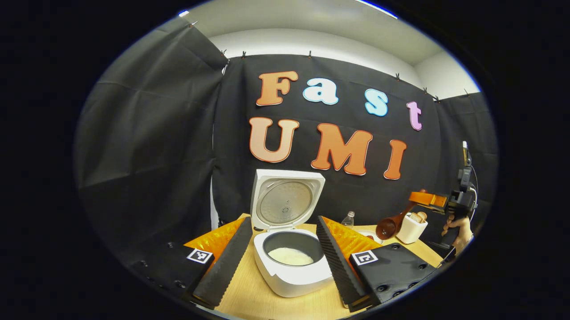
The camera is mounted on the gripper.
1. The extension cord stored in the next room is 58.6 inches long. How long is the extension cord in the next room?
The extension cord is 58.6 inches long.
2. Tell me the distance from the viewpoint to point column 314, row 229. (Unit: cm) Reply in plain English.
I'd say 72.3 centimeters.
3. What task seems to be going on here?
Opening or closing a rice cooker
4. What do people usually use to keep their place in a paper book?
A bookmark
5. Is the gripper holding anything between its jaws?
No, the jaws are spread apart and don't appear to be holding anything.
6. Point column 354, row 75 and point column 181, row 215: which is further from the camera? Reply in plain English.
Farther: point column 354, row 75
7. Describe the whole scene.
A gripper with two dark, ridged jaws and orange parts reaches over a light wooden table toward a white appliance with its lid up and something pale inside. Black curtains hang behind it, with large colourful letters spelling "Fast UMI". At the right are a brown object, a white container and part of another device with a hand near it.
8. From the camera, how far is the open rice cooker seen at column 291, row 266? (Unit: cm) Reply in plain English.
Roughly 28.3 centimeters.
